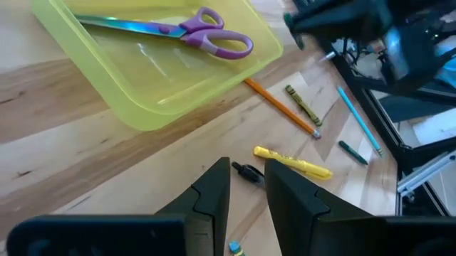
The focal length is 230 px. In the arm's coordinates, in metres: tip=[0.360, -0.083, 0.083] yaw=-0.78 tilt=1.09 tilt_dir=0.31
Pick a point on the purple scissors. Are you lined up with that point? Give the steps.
Purple scissors: at (195, 31)
Going straight down, the gripper lands at: (165, 203)
Offset right in the picture ≈ -0.003 m
Offset up in the picture ≈ 0.174 m
Picture right, in the arm's axes = (cos(yaw), sin(yaw)) = (cos(-0.78), sin(-0.78)) = (0.711, -0.703)
Picture up, in the arm's axes = (-sin(yaw), cos(yaw)) = (0.703, 0.711)
Move = offset right * picture right + offset up * picture up = -0.003 * (0.711, -0.703) + 0.174 * (0.703, 0.711) = (0.120, 0.126) m
Goal = tip + move = (0.360, -0.083) + (0.120, 0.126) = (0.480, 0.043) m
Distance to move = sqrt(0.120^2 + 0.126^2) = 0.174 m
Lined up (within 0.02 m)? 0.174 >= 0.02, so no
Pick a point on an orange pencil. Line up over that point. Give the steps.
Orange pencil: at (252, 85)
Going straight down, the gripper lands at: (165, 203)
Offset right in the picture ≈ 0.087 m
Offset up in the picture ≈ 0.157 m
Picture right, in the arm's axes = (cos(yaw), sin(yaw)) = (cos(-0.78), sin(-0.78)) = (0.711, -0.703)
Picture up, in the arm's axes = (-sin(yaw), cos(yaw)) = (0.703, 0.711)
Move = offset right * picture right + offset up * picture up = 0.087 * (0.711, -0.703) + 0.157 * (0.703, 0.711) = (0.172, 0.050) m
Goal = tip + move = (0.360, -0.083) + (0.172, 0.050) = (0.532, -0.033) m
Distance to move = sqrt(0.172^2 + 0.050^2) = 0.179 m
Already lined up (within 0.02 m)? 0.179 >= 0.02, so no
